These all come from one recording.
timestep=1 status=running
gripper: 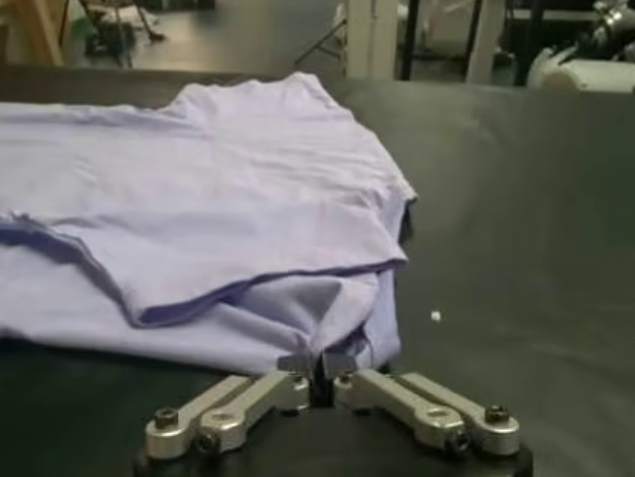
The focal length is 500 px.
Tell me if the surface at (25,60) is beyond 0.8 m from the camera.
Yep
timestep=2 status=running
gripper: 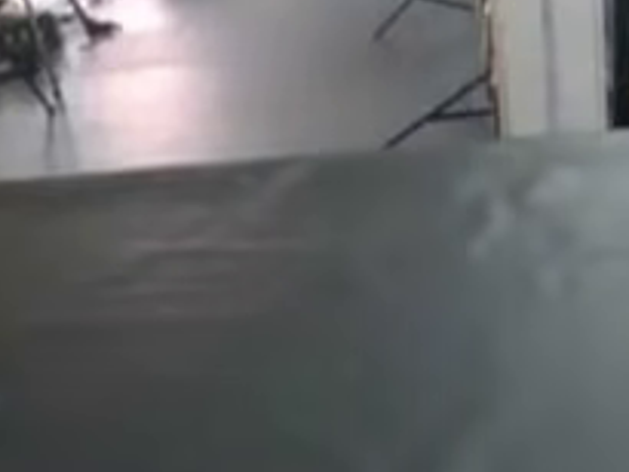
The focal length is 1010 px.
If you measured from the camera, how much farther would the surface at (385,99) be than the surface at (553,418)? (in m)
2.492 m
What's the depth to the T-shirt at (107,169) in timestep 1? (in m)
0.377 m
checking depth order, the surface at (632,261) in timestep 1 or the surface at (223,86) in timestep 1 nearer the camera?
The surface at (632,261) in timestep 1
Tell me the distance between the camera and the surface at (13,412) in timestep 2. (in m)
0.413 m
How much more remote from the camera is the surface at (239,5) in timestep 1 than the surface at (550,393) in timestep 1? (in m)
4.443 m
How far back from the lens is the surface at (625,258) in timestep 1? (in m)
0.315 m
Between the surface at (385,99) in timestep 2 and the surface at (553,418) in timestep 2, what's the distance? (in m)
2.530 m
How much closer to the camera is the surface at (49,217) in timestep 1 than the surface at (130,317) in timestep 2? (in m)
0.164 m
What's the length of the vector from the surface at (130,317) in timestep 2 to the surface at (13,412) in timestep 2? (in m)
0.078 m
